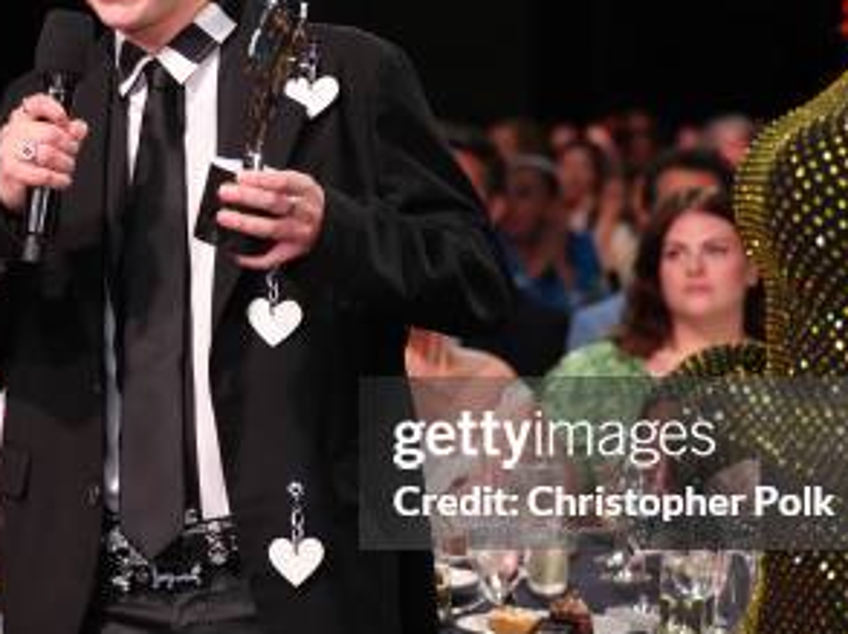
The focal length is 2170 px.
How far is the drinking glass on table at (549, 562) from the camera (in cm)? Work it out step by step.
Opposite edges: (548, 525), (548, 599)
True size ≈ 12.3 cm
Apparent size = 599 - 525 = 74 px
Depth = focal length · true size / apparent size = 2170 · 12.3 / 74 = 360.7 cm
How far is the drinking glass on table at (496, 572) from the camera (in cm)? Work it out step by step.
Opposite edges: (496, 537), (497, 605)
True size ≈ 10.8 cm
Apparent size = √((497 - 496)² + (605 - 537)²) = 68 px
Depth = focal length · true size / apparent size = 2170 · 10.8 / 68 = 344.6 cm
